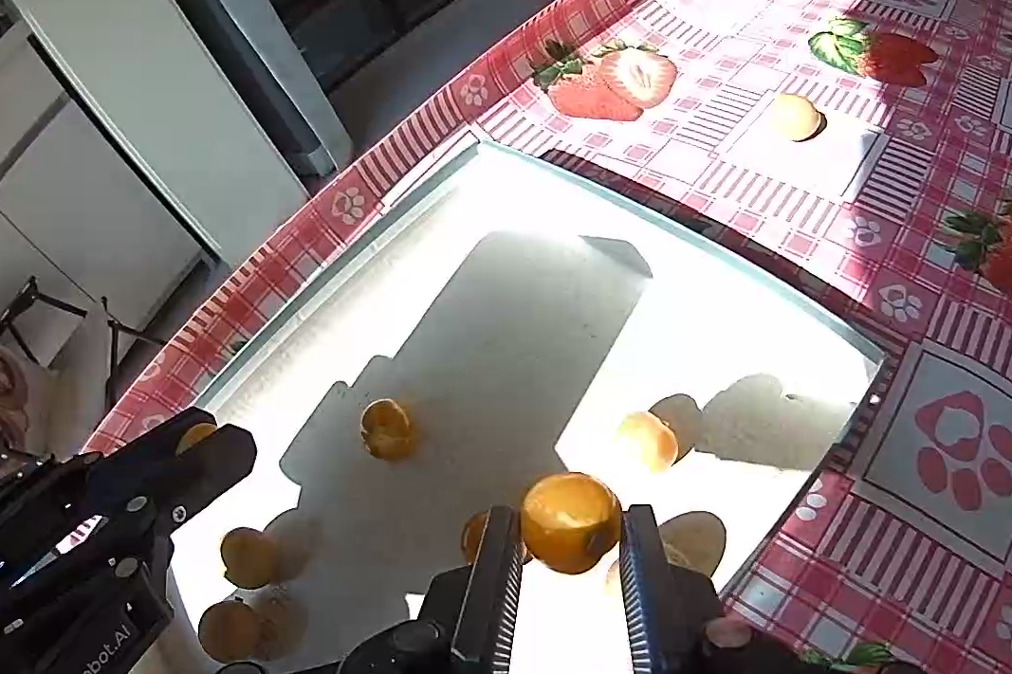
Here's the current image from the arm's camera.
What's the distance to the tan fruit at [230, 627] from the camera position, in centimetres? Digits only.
17.8
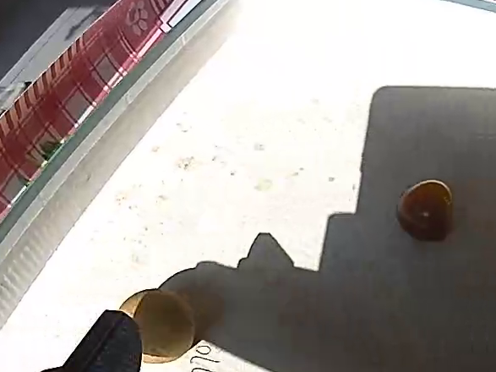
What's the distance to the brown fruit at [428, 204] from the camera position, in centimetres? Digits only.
18.4
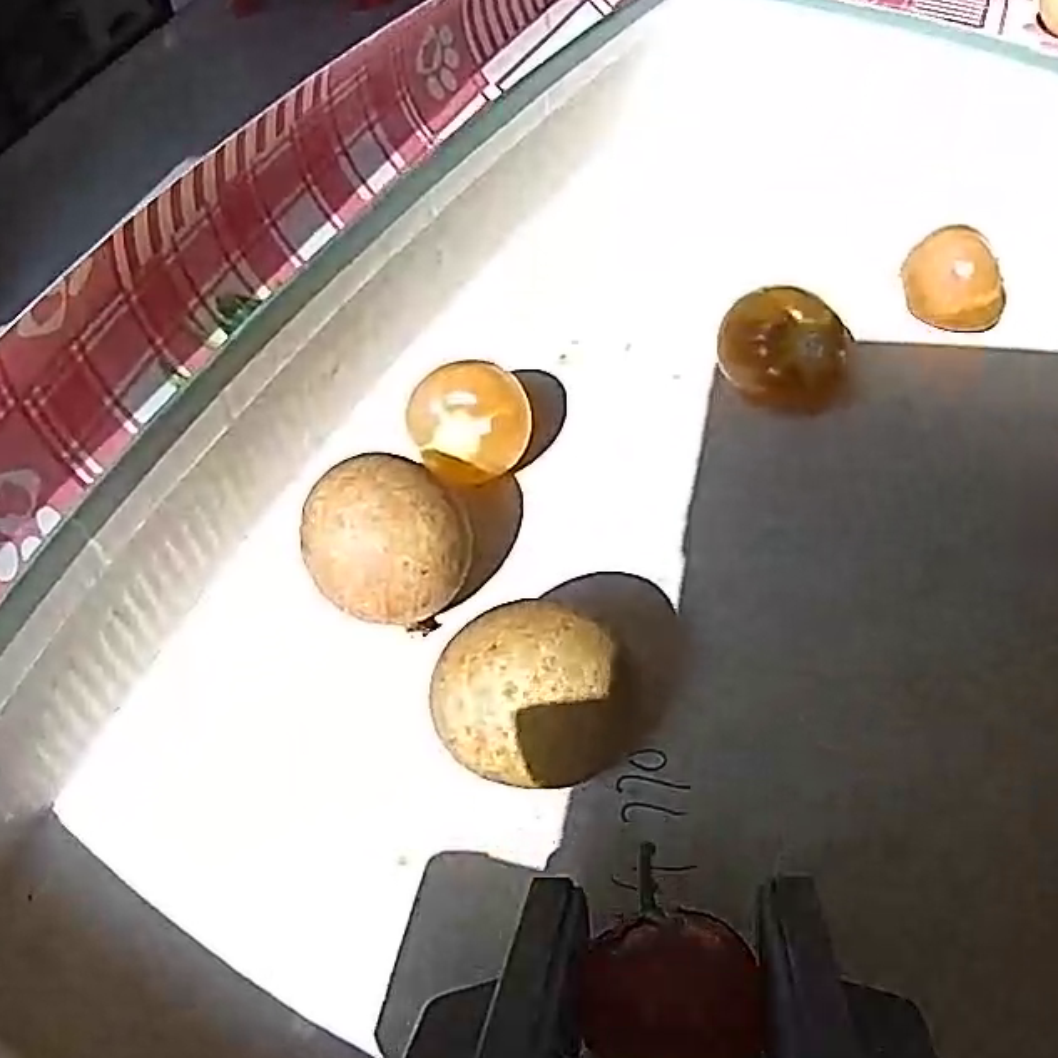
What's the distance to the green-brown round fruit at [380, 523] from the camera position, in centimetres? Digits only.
14.0
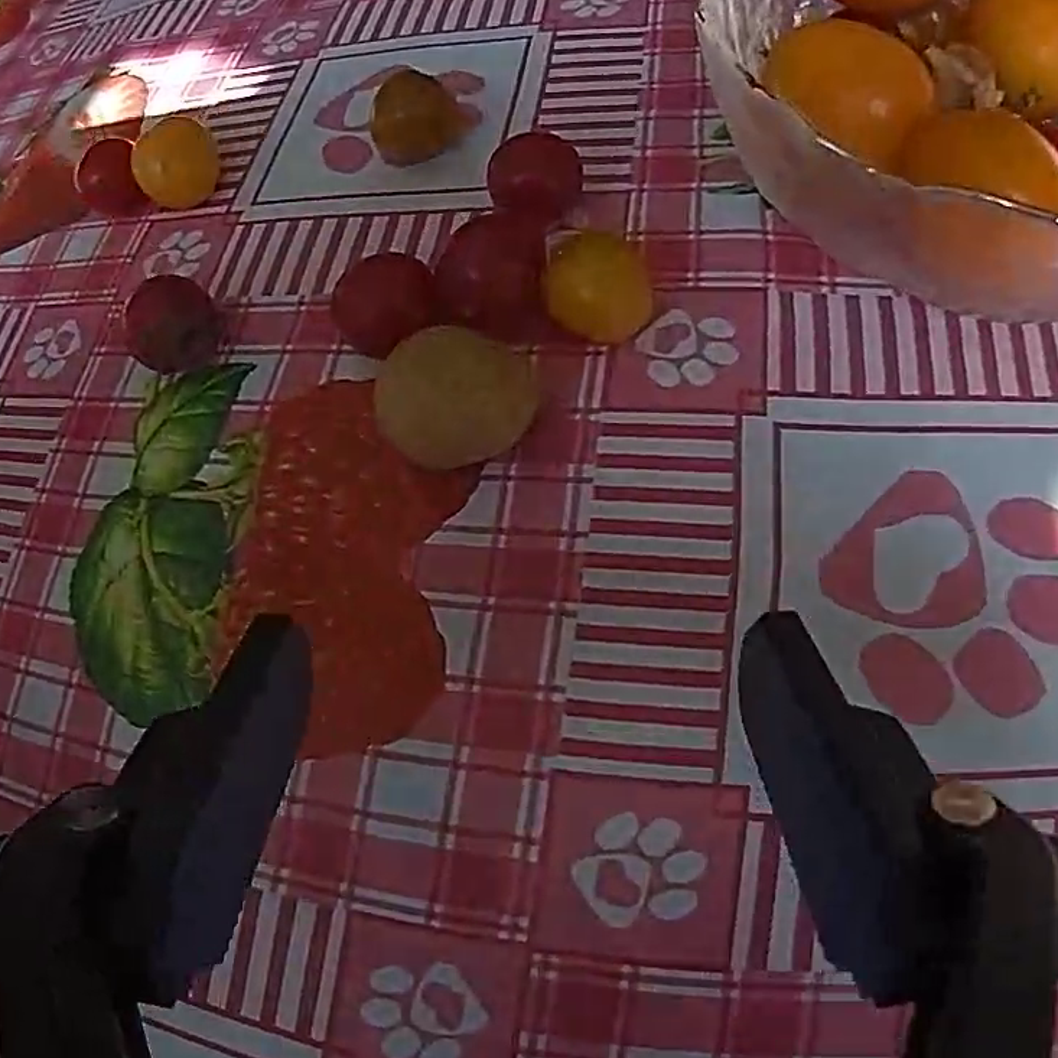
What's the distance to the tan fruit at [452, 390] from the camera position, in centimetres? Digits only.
14.6
